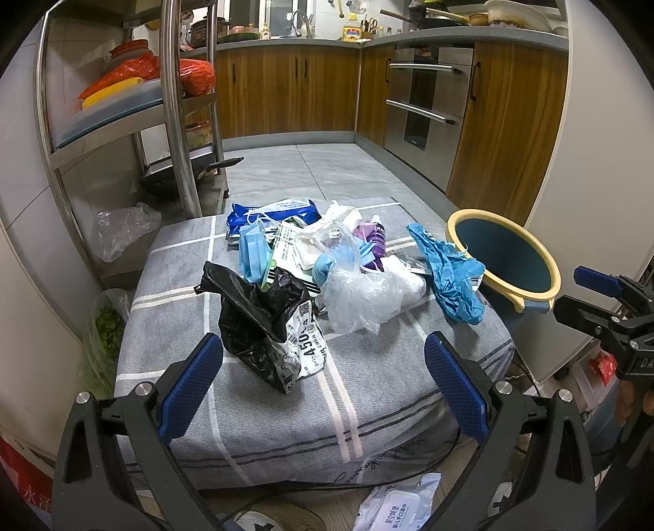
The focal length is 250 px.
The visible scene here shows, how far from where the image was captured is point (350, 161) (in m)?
1.391

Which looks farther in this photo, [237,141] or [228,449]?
[237,141]

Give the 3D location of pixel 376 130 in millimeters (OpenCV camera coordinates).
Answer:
(318, -828, 1332)

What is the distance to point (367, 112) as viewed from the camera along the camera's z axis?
1.397m

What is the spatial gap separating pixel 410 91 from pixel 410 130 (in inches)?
7.83

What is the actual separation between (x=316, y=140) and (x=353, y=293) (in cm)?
168.8

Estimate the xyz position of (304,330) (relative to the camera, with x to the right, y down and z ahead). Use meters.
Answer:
(-0.020, 0.065, 0.256)

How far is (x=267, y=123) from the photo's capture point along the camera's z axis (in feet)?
4.815

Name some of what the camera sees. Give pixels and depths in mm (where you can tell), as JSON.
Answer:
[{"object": "grey checked cushion", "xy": [254, 413], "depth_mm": 201}, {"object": "clear plastic bag", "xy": [360, 294]}, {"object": "white label", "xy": [310, 344], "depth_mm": 252}, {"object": "steel shelf rack", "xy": [176, 114], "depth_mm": 325}, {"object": "wipes pack", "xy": [397, 505]}, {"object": "purple bottle", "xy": [374, 239]}]

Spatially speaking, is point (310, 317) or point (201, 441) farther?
point (310, 317)

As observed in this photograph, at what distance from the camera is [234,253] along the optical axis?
378mm

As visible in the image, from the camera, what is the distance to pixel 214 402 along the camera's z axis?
0.203m

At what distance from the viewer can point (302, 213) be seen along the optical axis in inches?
16.01

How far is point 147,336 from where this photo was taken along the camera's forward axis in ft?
0.815

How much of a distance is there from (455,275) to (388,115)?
120.4 cm

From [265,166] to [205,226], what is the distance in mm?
996

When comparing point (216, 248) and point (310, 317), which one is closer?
point (310, 317)

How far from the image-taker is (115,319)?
40.0cm
